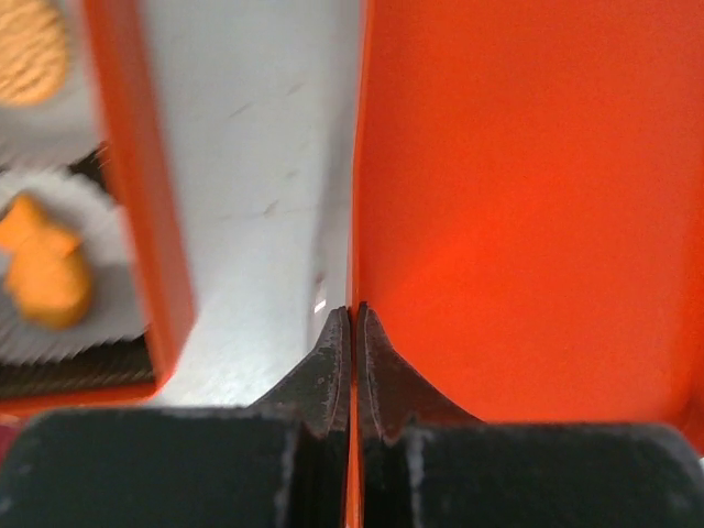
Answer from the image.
### How far does the camera sit from the spot at 451,171? No need to be exact.
17cm.

### How far does the camera sit from the spot at 286,239? No need to be exact.
25cm.

### How far does the camera sit from the spot at 409,61? No need to be exact.
16cm.

### How far does the camera sit from the spot at 315,321? No need to be exact.
26cm.

### How far does the camera sit from the spot at 619,70? No need to be exact.
18cm.

